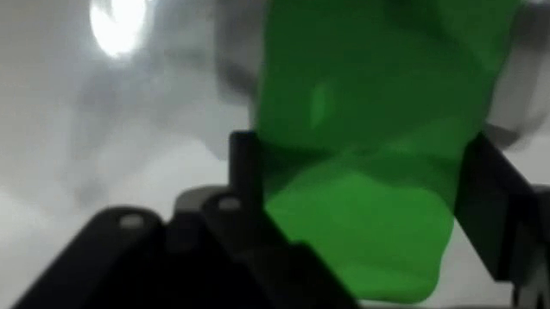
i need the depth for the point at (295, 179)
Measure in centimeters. 16.1 cm
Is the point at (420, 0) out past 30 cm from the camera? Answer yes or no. no
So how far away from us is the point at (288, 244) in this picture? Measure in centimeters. 10.6 cm
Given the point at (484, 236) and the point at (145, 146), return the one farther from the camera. the point at (145, 146)
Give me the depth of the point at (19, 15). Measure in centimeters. 16.0 cm
